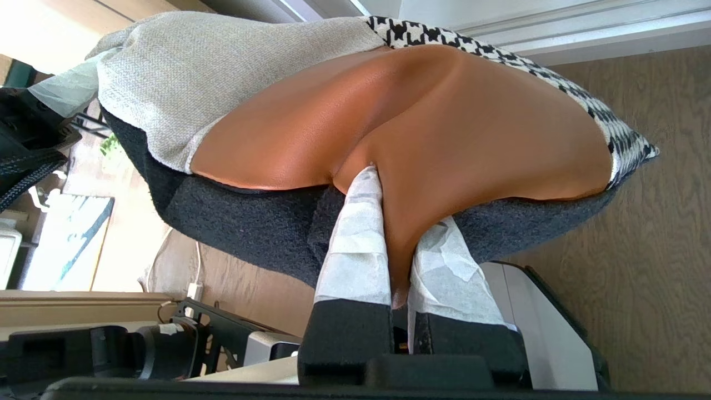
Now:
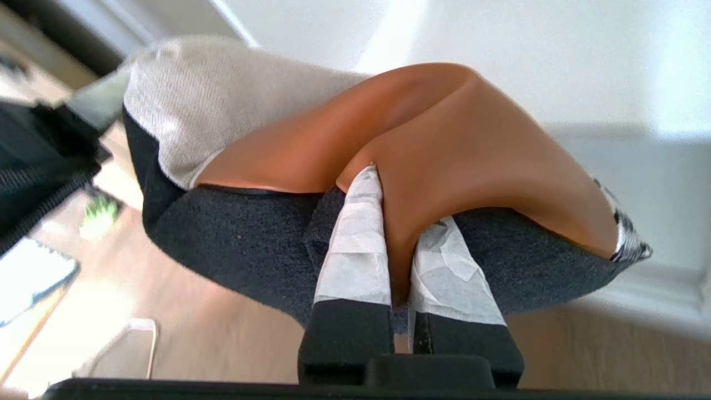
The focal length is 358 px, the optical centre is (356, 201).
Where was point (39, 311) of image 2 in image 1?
[95, 244]
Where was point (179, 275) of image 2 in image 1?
hidden
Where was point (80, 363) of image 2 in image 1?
[142, 271]
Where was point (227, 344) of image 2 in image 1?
hidden
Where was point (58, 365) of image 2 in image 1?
[125, 278]
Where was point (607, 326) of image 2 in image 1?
[624, 70]
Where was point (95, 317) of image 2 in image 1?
[141, 233]
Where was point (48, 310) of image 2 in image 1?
[102, 241]
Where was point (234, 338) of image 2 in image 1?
hidden
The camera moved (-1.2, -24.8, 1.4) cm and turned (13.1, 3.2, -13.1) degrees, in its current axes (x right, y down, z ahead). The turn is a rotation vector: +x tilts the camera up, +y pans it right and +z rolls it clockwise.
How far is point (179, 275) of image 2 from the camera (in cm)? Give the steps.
In image 1: hidden, so can't triangulate
Estimated depth: about 155.7 cm
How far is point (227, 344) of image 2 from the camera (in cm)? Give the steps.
In image 1: hidden, so can't triangulate
Estimated depth: about 125.4 cm
